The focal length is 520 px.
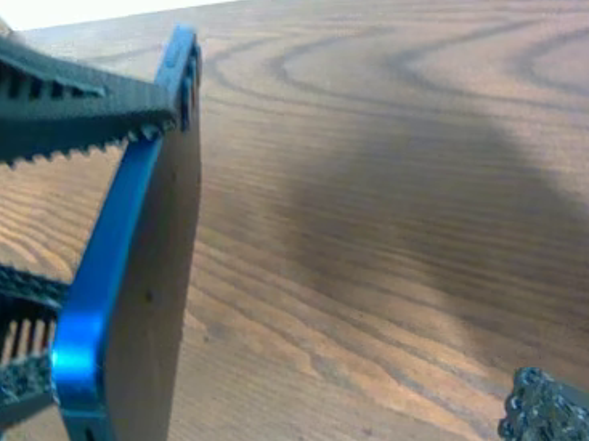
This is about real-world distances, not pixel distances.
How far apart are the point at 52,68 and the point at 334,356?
238 mm

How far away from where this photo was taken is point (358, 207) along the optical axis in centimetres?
36.3

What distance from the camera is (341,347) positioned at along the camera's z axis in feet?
1.02

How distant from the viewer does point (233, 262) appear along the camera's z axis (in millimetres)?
380

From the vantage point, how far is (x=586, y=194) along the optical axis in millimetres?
309

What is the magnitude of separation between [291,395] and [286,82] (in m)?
0.28

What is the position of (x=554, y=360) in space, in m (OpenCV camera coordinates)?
(0.125, 0.068, 0.267)

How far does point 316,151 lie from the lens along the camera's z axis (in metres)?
0.41

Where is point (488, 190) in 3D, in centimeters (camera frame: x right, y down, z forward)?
(11.6, -1.8, 33.4)

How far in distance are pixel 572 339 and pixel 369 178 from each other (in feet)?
0.52

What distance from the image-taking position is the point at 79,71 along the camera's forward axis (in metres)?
0.12

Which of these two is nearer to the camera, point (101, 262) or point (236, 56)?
point (101, 262)

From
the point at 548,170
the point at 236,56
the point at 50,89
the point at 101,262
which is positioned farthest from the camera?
the point at 236,56

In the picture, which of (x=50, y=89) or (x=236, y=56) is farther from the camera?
(x=236, y=56)

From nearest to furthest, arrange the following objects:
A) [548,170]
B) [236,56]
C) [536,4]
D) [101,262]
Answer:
[101,262] → [548,170] → [536,4] → [236,56]

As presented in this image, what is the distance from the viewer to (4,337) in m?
0.16

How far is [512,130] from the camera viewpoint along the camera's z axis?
1.153 ft

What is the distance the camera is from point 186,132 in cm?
15.1

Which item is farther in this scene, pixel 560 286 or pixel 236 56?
pixel 236 56

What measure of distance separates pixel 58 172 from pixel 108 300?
0.53m

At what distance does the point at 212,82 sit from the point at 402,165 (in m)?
0.24

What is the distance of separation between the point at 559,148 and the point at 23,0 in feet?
2.57

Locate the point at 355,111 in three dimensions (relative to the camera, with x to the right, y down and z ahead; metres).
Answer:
(0.045, -0.084, 0.417)
